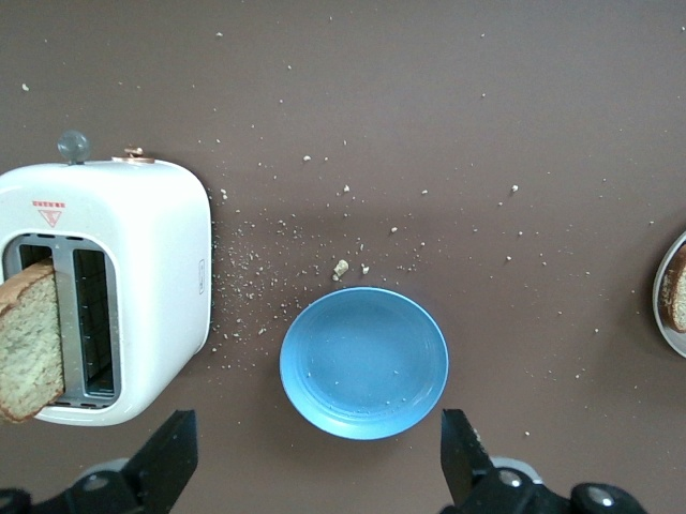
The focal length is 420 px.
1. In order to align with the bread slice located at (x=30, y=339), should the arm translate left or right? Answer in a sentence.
The lateral correction needed for the bread slice located at (x=30, y=339) is to the left.
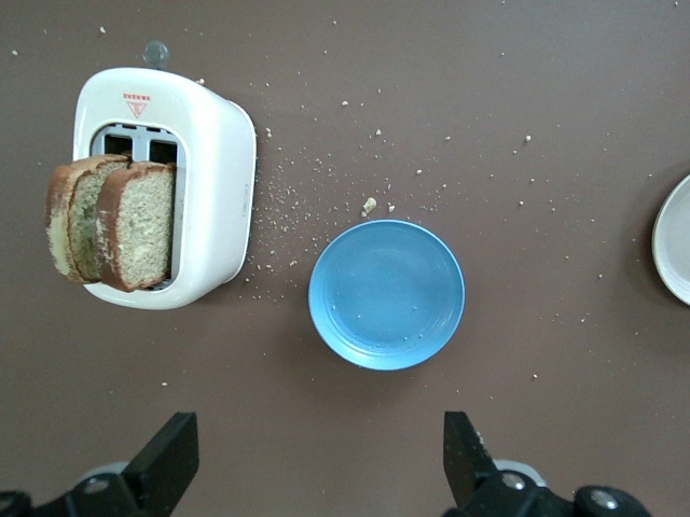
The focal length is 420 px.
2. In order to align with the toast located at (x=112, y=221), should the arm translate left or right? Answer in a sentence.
The lateral correction needed for the toast located at (x=112, y=221) is to the left.
